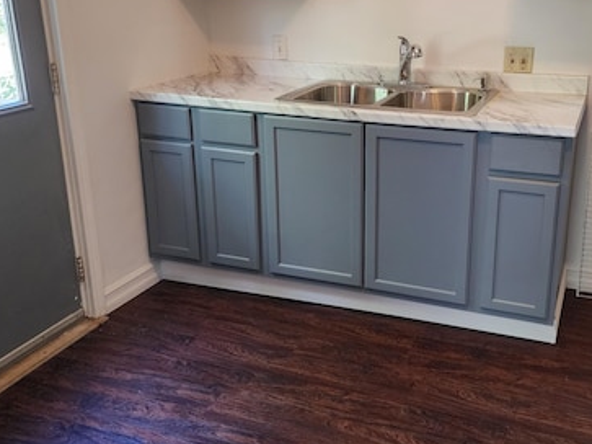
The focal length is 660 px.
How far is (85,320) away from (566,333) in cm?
206

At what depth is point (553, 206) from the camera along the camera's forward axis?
93.8 inches

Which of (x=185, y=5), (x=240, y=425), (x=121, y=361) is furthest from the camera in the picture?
(x=185, y=5)

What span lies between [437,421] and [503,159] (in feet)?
3.19

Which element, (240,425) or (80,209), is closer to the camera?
(240,425)

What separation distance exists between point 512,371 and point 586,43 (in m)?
1.42

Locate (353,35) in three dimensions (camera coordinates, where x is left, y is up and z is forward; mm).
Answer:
(-279, 909, 3145)

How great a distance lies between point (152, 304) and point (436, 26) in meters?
1.83

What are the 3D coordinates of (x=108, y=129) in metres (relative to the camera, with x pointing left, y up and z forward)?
(0.80, 0.40, 2.89)

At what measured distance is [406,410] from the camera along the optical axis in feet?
7.52

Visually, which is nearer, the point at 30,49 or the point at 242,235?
the point at 30,49

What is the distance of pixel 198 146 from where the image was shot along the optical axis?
9.71 ft

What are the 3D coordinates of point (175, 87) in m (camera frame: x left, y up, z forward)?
(0.56, 0.63, 3.08)

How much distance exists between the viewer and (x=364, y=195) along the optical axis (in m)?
2.70

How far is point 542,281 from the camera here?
2503 millimetres

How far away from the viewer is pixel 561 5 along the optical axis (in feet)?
8.89

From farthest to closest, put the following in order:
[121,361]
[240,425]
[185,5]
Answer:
1. [185,5]
2. [121,361]
3. [240,425]

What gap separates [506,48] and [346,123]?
86cm

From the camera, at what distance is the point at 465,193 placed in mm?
2517

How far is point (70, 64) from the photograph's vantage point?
8.59 feet

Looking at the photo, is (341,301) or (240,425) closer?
(240,425)

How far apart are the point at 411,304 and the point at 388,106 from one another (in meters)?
0.87

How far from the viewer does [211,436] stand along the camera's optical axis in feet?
7.29
